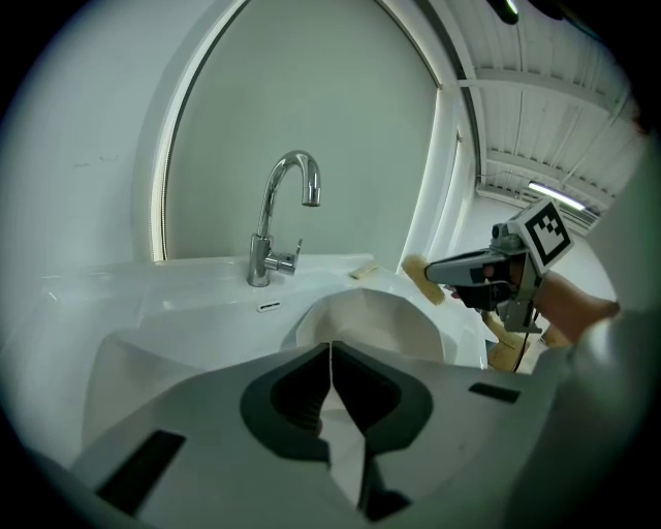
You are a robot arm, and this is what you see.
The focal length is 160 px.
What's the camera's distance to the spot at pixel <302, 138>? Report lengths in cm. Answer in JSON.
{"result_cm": 43.6}

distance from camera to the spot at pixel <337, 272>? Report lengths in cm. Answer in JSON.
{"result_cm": 51.9}

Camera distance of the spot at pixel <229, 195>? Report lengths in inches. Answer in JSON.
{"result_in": 14.6}

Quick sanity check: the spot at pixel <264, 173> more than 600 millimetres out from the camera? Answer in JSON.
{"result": false}

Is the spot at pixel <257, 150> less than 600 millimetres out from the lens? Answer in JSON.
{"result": true}

